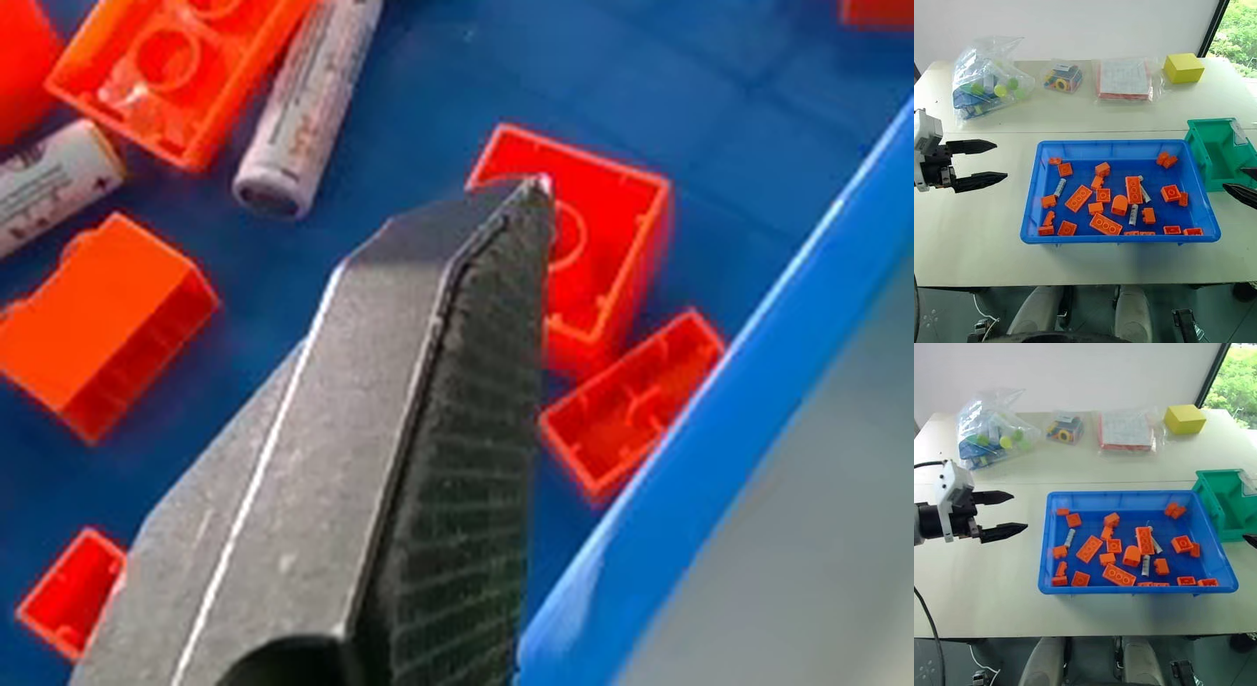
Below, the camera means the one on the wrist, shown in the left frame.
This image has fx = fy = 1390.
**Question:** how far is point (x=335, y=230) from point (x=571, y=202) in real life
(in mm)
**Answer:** They're about 42 millimetres apart.

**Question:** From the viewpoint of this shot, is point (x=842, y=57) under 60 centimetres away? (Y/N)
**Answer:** Y

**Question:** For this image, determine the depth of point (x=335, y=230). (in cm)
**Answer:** Looks like 24.0 centimetres.

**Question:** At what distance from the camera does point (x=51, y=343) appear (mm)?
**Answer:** About 223 millimetres.

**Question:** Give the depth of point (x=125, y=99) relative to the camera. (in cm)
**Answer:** Maybe 24.3 centimetres.

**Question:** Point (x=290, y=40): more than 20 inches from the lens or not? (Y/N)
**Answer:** N

